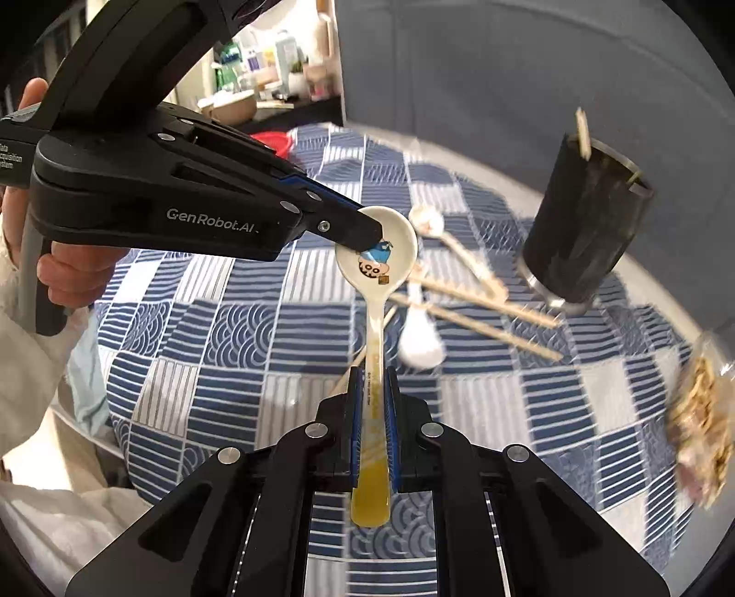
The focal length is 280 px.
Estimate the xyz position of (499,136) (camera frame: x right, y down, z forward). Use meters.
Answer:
(0.215, -0.273, 0.360)

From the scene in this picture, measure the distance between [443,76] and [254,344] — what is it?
1.639ft

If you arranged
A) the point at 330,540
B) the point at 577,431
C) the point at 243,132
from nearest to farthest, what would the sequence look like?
the point at 330,540 → the point at 577,431 → the point at 243,132

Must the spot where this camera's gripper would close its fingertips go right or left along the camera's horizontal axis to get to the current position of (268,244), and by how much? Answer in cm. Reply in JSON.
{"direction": "left", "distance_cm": 3.3}

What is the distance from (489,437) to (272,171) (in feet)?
0.755

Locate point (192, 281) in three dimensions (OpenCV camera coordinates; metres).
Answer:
(-0.212, -0.029, 0.298)

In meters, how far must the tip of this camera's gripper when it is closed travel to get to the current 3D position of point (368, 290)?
0.045

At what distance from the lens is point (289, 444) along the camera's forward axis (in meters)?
0.070

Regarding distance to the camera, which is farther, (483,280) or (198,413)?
(483,280)

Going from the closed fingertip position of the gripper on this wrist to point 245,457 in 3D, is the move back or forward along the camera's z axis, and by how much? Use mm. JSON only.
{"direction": "back", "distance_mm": 65}

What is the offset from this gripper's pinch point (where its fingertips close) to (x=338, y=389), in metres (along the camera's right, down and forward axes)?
(-0.023, 0.031, 0.090)

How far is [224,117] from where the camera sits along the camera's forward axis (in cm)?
46.3

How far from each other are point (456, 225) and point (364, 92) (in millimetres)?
438

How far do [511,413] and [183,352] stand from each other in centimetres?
31.0

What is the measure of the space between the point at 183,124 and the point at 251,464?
13.2 centimetres

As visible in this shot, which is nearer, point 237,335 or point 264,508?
point 264,508

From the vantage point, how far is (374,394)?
11.6 cm

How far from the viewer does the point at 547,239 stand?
8.92 inches

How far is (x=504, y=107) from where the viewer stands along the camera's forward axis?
0.317m

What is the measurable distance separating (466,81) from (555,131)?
0.166 metres

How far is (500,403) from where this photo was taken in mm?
204

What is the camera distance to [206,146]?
3.96 inches

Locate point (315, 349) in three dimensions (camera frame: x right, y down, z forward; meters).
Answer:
(-0.044, 0.039, 0.242)

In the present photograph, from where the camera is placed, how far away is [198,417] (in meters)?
0.204

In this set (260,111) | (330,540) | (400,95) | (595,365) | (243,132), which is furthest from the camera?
(260,111)

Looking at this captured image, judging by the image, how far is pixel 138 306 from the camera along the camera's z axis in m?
0.282
